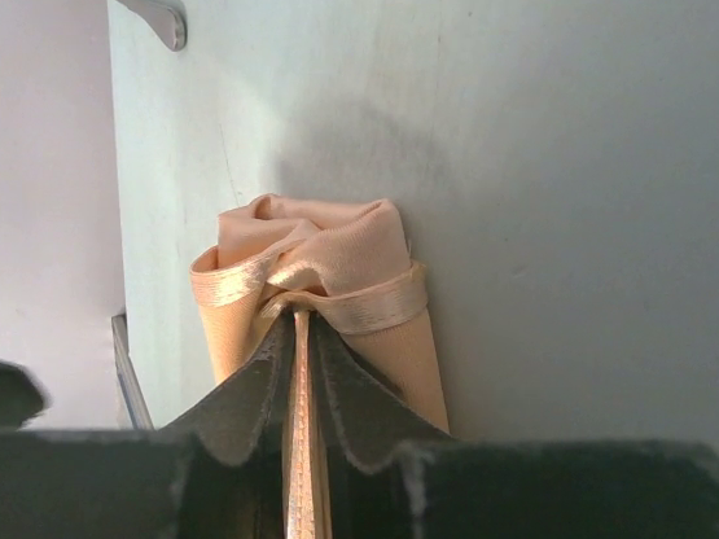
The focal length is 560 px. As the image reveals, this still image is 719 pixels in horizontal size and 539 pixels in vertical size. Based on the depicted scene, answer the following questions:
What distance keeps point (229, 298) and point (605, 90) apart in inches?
3.62

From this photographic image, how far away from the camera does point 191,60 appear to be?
0.741ft

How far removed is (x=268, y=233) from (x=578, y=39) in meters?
0.086

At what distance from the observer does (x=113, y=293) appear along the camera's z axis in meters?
0.592

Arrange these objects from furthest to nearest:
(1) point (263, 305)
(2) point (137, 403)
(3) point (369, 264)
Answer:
(2) point (137, 403) > (1) point (263, 305) > (3) point (369, 264)

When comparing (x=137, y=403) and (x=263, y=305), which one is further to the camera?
(x=137, y=403)

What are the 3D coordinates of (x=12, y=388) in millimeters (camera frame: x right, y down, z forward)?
(-84, 29, 127)

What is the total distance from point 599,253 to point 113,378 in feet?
2.245

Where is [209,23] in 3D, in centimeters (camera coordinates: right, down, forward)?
(-5.6, -9.1, 20.1)

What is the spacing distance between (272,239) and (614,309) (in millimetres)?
85

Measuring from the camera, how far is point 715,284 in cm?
7.0

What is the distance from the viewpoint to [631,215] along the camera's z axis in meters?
0.077

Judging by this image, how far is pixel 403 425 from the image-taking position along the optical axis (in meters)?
0.080

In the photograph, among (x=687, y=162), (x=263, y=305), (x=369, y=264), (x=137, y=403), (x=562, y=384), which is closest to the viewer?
(x=687, y=162)

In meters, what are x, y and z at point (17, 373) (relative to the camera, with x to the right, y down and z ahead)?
(-0.084, 0.026, 0.129)

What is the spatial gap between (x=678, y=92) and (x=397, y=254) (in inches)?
2.25

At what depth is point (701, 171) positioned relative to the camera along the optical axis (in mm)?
69

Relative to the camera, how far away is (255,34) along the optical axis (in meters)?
0.167

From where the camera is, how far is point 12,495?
2.9cm

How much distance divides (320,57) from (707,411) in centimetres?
10.8

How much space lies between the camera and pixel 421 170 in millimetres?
112

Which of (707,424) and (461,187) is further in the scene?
(461,187)

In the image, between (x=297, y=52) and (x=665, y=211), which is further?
(x=297, y=52)
